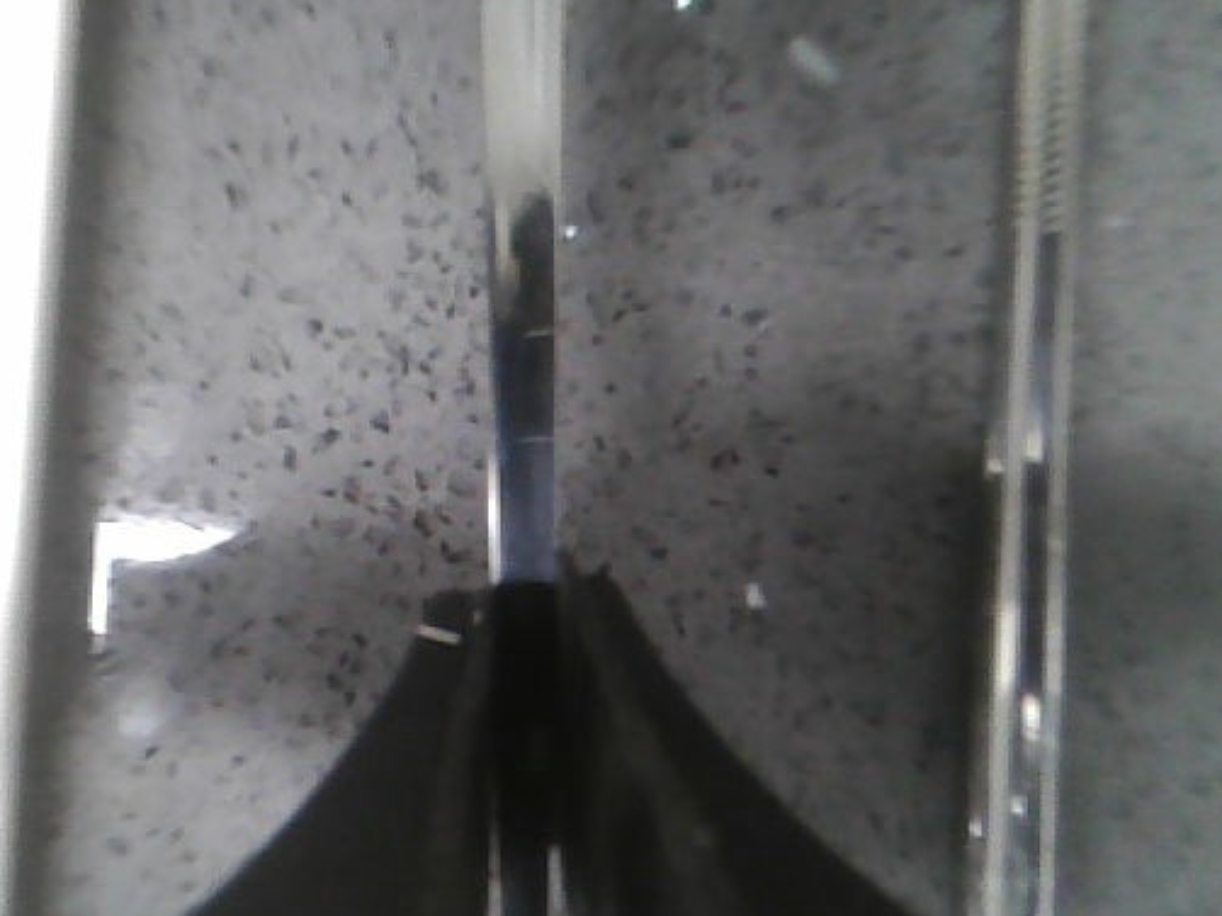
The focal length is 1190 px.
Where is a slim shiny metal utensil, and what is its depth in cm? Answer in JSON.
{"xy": [1014, 776], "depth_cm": 15.7}
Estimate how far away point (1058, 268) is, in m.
0.153
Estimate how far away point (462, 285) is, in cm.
15.1
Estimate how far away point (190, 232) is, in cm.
14.9
